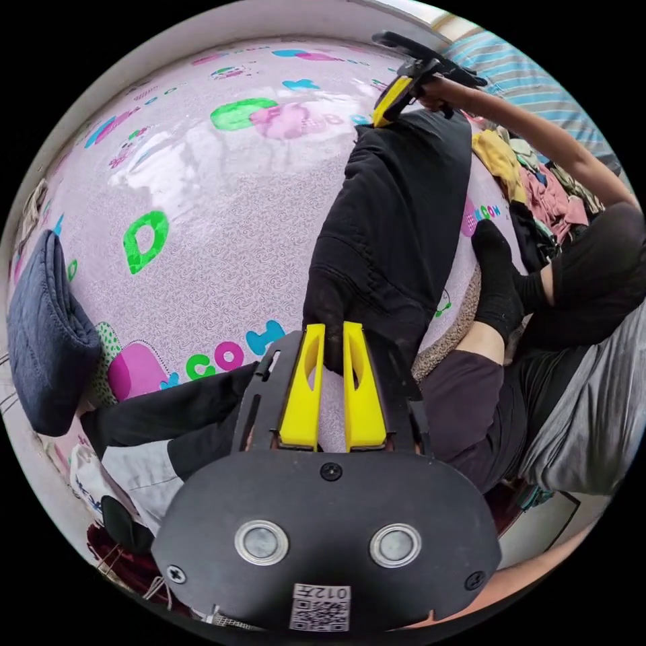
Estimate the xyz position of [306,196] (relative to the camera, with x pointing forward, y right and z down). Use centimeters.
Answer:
(23.9, -3.0, -19.3)

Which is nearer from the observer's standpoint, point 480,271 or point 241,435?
point 241,435

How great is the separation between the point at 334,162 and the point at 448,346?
35.5cm

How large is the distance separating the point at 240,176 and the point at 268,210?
80 millimetres

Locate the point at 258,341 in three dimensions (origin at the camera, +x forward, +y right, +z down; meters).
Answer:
(0.233, -0.088, 0.017)

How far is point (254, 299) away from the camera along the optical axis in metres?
0.231

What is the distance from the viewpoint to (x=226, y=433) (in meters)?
0.172

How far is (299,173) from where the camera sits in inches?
9.18

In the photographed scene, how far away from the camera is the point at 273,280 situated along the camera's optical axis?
236 mm

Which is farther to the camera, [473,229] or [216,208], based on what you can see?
[473,229]

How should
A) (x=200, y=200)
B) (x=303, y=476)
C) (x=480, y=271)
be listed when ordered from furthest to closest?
(x=480, y=271) → (x=200, y=200) → (x=303, y=476)

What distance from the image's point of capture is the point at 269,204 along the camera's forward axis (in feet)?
0.746

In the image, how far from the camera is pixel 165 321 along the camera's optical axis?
20.3cm

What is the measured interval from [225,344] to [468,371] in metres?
0.336

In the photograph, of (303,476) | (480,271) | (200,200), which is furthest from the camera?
(480,271)

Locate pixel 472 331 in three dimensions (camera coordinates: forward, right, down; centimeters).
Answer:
(27.9, 26.2, 0.6)

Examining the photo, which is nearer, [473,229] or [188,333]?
[188,333]

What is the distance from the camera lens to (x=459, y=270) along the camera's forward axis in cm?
31.6

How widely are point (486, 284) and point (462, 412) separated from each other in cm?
26.8

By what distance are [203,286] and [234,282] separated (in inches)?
1.69

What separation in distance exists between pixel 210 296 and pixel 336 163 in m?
0.289

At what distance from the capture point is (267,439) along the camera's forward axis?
2.36 inches

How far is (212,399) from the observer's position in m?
0.175
